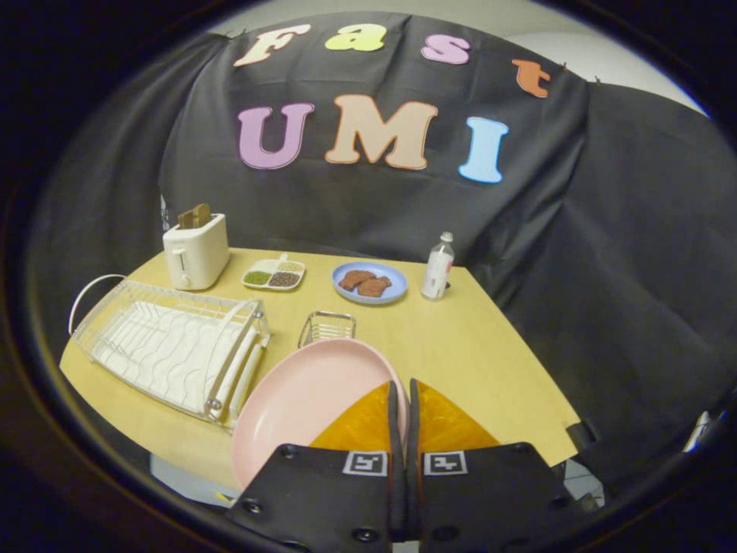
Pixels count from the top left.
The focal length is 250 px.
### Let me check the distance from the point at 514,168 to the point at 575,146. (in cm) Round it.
37 centimeters

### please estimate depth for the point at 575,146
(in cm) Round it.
64 centimeters

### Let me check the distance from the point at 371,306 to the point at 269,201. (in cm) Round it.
62 centimeters

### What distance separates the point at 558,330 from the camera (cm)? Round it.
77 centimeters

